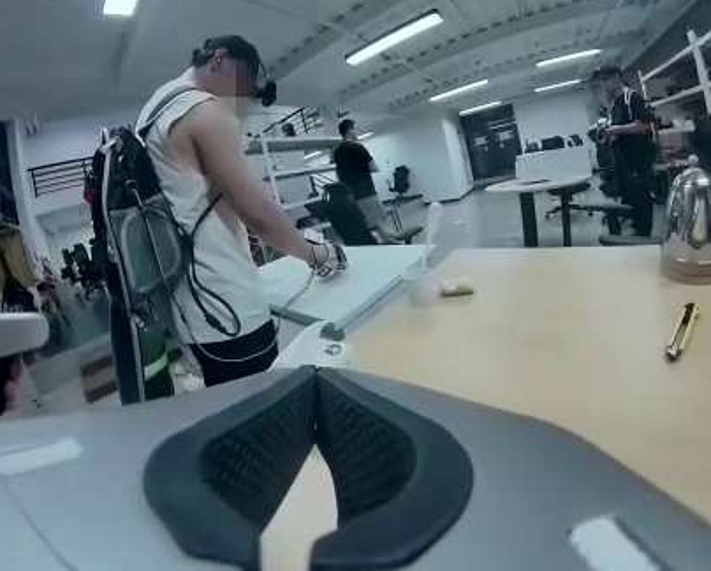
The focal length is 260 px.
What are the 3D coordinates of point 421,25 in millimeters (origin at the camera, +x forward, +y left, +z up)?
(1839, -749, 2465)

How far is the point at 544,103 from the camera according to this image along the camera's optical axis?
3970mm

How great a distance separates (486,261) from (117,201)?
956 mm

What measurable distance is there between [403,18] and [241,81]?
2968 mm

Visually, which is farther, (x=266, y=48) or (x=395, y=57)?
(x=395, y=57)

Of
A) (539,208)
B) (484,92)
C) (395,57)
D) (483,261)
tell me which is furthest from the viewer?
(484,92)

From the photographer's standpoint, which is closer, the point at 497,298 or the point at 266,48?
the point at 497,298

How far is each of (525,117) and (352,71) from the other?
364.2 centimetres

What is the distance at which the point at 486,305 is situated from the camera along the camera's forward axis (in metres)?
0.553

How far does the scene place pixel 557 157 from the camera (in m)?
1.811

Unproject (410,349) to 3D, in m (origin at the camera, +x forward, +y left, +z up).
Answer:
(0.484, -0.100, -0.116)

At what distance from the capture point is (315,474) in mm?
286

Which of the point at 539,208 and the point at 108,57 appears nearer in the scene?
the point at 108,57

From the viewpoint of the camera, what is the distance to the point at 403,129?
15.994 ft

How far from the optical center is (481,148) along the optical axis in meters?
4.938

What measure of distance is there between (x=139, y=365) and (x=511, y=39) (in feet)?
17.758

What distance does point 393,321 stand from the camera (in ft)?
1.927

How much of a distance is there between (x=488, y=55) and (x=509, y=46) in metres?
0.398

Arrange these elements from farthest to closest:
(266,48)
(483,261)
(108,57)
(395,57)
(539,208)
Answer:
1. (539,208)
2. (395,57)
3. (266,48)
4. (108,57)
5. (483,261)

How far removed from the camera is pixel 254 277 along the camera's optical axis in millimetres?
653

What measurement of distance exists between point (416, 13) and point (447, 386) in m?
3.577

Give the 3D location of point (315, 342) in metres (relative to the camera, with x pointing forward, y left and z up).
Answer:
(0.397, 0.058, -0.086)

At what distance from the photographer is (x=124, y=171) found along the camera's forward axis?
0.403m
